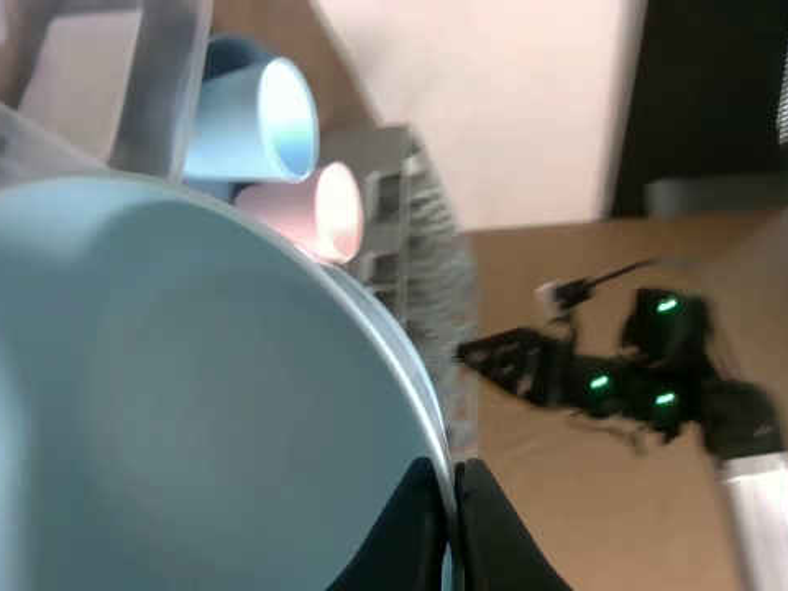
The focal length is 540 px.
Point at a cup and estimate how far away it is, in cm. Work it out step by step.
Position in the image: (253, 137)
Endpoints: (251, 64), (251, 181)
Apparent size = 181 - 64 = 117 px
Real size ≈ 7.3 cm
Distance from the camera = focal length * real size / apparent size = 540 * 7.3 / 117 = 33.7 cm
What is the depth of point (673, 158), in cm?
106.7
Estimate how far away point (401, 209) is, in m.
0.606
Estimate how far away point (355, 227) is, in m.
0.445
